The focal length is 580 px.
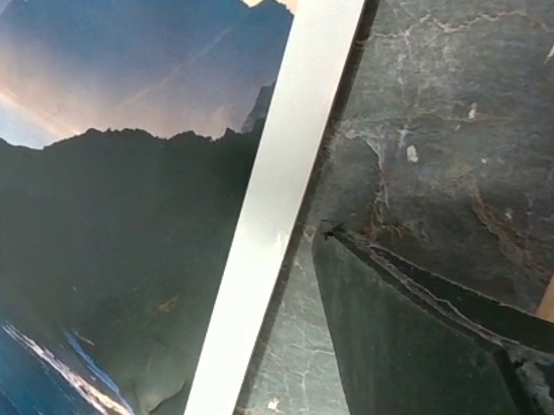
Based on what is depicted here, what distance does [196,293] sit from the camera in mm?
185

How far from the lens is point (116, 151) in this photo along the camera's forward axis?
18.7cm

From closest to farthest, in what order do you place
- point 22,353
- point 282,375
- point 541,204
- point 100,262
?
point 541,204 → point 282,375 → point 100,262 → point 22,353

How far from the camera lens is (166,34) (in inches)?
6.48

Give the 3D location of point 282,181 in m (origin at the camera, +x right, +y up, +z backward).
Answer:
(0.001, 0.007, -0.158)

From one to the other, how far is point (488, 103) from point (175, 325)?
11.7cm

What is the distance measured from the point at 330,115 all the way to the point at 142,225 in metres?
0.077

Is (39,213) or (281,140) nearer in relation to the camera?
(281,140)

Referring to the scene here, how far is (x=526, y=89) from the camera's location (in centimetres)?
12.7

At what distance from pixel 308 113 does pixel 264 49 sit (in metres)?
0.020

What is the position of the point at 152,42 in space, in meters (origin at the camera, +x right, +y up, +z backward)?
(-0.037, 0.049, -0.168)

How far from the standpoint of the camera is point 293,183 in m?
0.157

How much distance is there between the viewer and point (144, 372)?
208 mm

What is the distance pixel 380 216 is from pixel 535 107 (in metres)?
0.041

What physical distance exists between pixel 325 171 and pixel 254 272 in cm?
3.8

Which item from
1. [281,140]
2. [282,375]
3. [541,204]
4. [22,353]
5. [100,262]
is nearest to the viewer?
[541,204]

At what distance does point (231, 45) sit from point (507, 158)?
7.2 cm

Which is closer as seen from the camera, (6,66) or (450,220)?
(450,220)

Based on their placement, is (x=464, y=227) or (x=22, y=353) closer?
(x=464, y=227)

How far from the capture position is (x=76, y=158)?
19.9 cm

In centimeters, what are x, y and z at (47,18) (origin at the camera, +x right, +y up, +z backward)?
(-7.9, 6.6, -18.9)

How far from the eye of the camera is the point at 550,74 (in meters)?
0.124

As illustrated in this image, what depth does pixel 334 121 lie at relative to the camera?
14.9 centimetres
